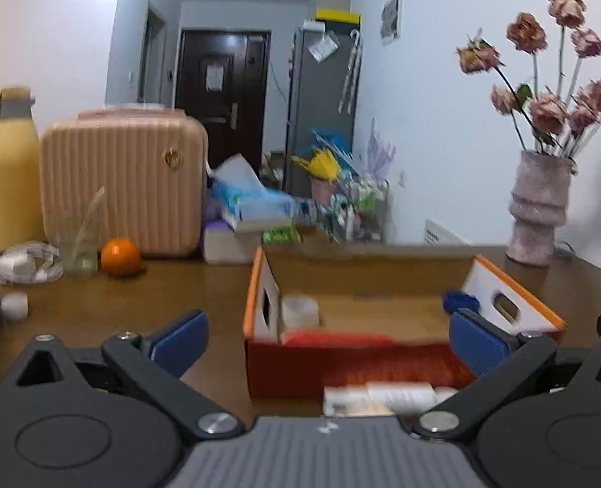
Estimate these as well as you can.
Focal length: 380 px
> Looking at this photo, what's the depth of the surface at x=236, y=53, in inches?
171.4 inches
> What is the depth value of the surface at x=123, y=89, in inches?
107.5 inches
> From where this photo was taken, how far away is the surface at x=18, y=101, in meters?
0.535 meters
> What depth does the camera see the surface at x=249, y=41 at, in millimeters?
4317 millimeters
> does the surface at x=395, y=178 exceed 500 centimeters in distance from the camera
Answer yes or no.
No
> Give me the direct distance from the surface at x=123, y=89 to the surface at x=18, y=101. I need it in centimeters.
259.7 centimeters
